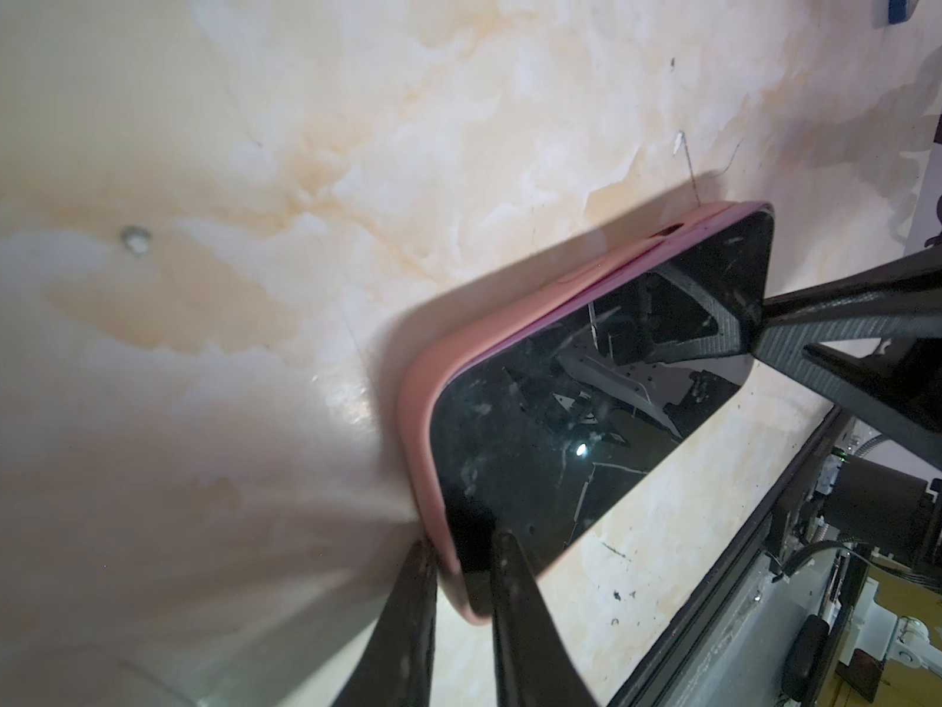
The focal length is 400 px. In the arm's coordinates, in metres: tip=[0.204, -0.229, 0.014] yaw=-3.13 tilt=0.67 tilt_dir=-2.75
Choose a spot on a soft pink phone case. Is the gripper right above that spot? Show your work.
Soft pink phone case: pixel (480, 340)
Where the gripper would land: (458, 565)
Error right in the image ≈ 0.004 m
Error up in the image ≈ 0.052 m
Image right, in the arm's axes = (cos(yaw), sin(yaw)) = (cos(-3.13), sin(-3.13)) = (-1.000, -0.012)
Image up, in the arm's axes = (-sin(yaw), cos(yaw)) = (0.012, -1.000)
Move = error right * image right + error up * image up = 0.004 * (-1.000, -0.012) + 0.052 * (0.012, -1.000) = (-0.003, -0.052) m
New position = tip + move = (0.204, -0.229) + (-0.003, -0.052) = (0.201, -0.281) m
Length of the move = sqrt((-0.003)^2 + (-0.052)^2) = 0.052 m
Lined up (within 0.02 m)? 0.052 >= 0.02, so no
